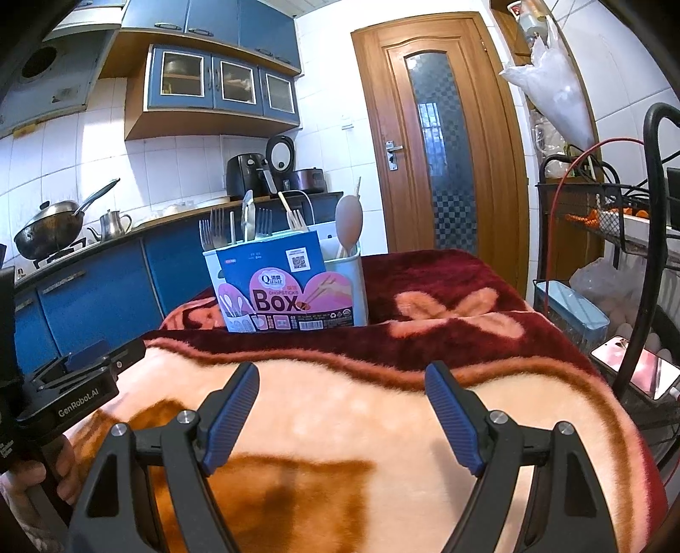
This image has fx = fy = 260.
**How far does the spoon at (348, 210) lie from the point of view of this shot (meters)? A rough figure will do.**
~0.23 m

**Would a 0.013 m slot accommodate the spoon at (348, 210) widthwise? Answer yes or no.**
No

